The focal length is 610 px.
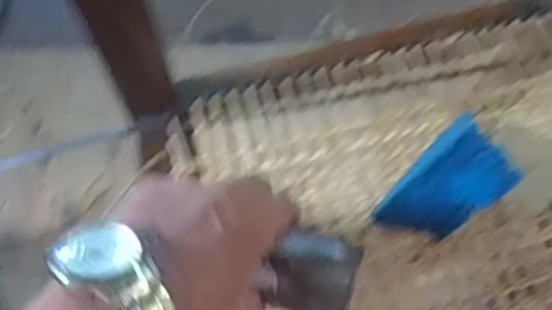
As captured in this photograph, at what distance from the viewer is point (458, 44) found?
1.800 ft

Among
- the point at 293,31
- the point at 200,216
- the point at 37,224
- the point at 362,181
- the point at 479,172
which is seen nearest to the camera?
the point at 200,216

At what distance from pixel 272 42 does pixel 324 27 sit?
0.096 meters

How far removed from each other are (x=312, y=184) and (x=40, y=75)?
648 mm

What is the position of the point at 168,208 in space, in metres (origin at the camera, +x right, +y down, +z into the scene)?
(-0.056, 0.028, 0.316)

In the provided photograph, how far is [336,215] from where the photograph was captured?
1.536ft

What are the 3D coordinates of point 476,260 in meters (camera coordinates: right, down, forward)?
(0.148, 0.078, 0.455)

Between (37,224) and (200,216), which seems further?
(37,224)

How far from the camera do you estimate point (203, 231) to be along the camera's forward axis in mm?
310

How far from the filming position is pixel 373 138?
497 millimetres

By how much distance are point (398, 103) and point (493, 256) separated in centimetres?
14.3

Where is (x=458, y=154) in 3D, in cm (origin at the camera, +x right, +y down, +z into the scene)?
(13.3, -0.1, 44.5)

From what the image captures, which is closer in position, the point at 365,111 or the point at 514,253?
the point at 514,253

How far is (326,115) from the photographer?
0.508 metres

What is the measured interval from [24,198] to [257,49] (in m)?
0.467

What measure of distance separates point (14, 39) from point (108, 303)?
0.853 metres

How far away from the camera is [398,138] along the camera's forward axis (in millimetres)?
501

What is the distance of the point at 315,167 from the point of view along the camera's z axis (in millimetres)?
485

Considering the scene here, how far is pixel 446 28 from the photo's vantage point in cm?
54.5

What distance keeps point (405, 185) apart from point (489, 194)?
0.060 meters

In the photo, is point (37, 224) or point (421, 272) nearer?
point (421, 272)

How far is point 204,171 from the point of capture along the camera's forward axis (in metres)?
0.490

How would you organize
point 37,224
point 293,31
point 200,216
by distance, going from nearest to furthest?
point 200,216 < point 37,224 < point 293,31
